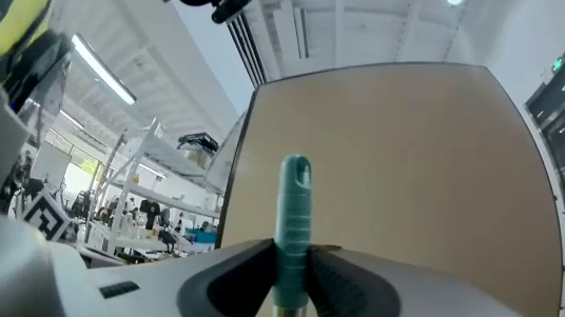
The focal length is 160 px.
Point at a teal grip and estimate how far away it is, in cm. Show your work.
Location: (293, 212)
Opposite edges: (275, 231), (310, 231)
Size in the image = 310 − 275 = 35 px
Real size ≈ 2.2 cm
Distance = focal length × real size ÷ size in the image = 160 × 2.2 ÷ 35 = 10.1 cm
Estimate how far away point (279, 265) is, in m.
0.092
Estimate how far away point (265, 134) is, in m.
0.439
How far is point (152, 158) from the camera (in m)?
1.658
